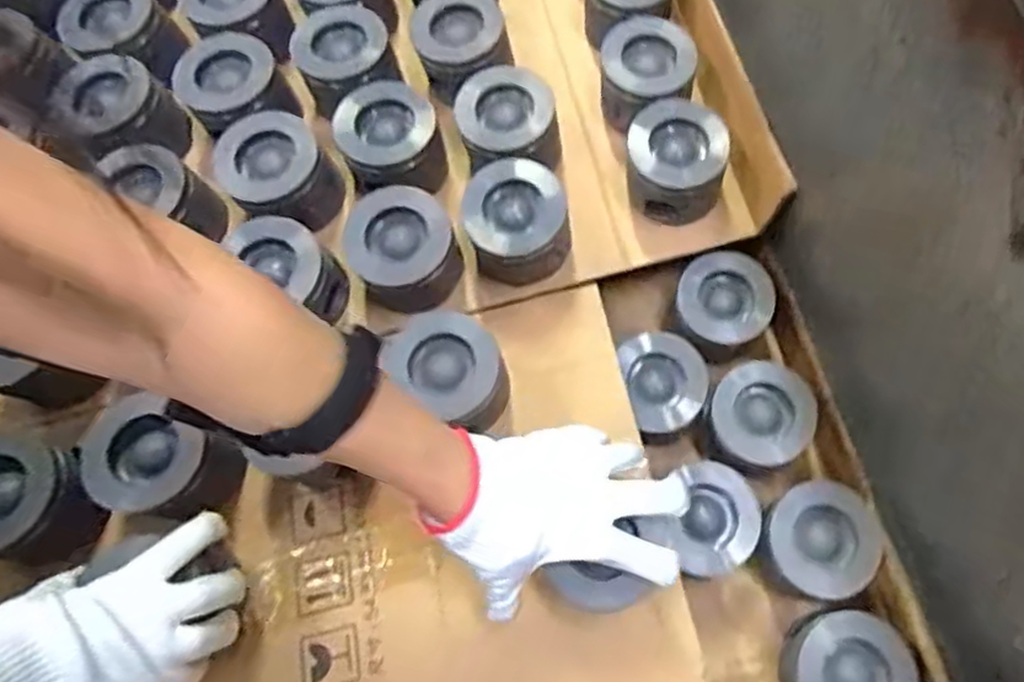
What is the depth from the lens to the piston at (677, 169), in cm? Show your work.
Opposite edges: (677, 98), (677, 226)
Physical size across the view ≈ 11.8 cm
Size in pixels = 226 - 98 = 128 px
Focal length ≈ 750 px
Distance from the camera = focal length × physical size / size in pixels = 750 × 11.8 / 128 = 69.1 cm
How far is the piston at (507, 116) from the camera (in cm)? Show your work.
Opposite edges: (453, 116), (557, 116)
Physical size across the view ≈ 9.7 cm
Size in pixels = 557 - 453 = 104 px
Distance from the camera = focal length × physical size / size in pixels = 750 × 9.7 / 104 = 70.0 cm
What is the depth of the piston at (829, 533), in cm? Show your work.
Opposite edges: (760, 543), (884, 543)
Physical size across the view ≈ 10.6 cm
Size in pixels = 884 - 760 = 124 px
Distance from the camera = focal length × physical size / size in pixels = 750 × 10.6 / 124 = 64.1 cm
